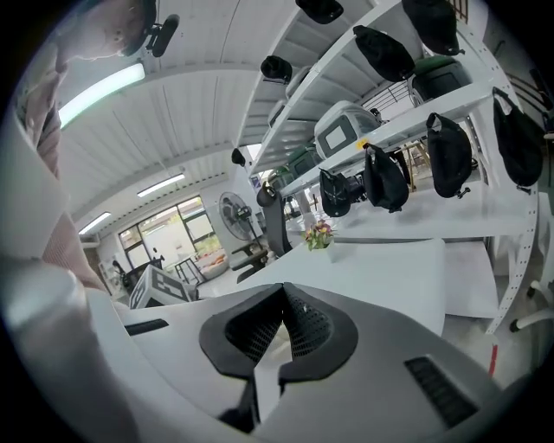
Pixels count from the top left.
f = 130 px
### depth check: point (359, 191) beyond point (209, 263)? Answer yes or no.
No.

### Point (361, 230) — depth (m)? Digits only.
0.60

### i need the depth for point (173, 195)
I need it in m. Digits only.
3.47

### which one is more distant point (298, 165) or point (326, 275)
point (298, 165)

